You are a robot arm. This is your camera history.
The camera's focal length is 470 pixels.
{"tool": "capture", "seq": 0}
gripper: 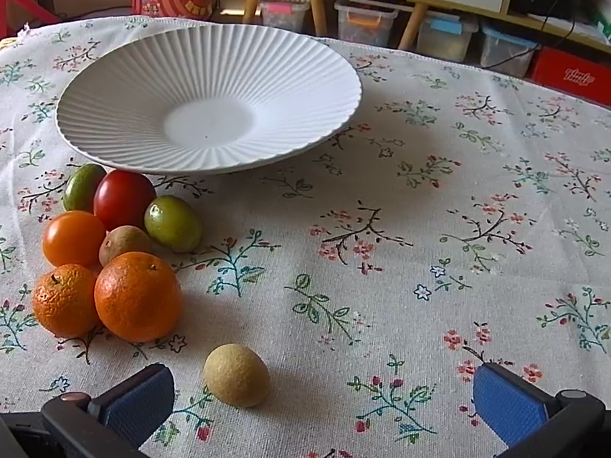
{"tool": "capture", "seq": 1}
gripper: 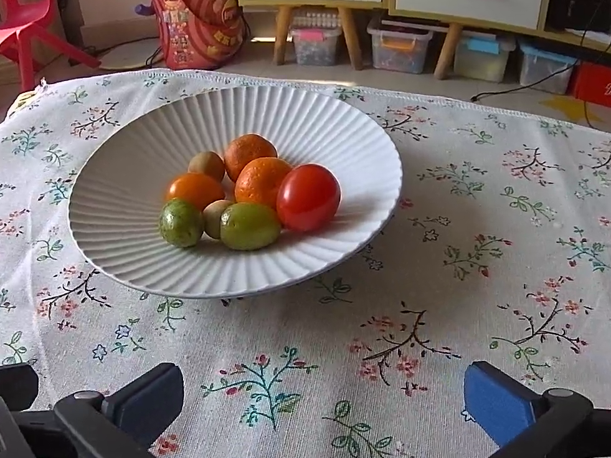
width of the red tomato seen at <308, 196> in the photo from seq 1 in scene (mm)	33
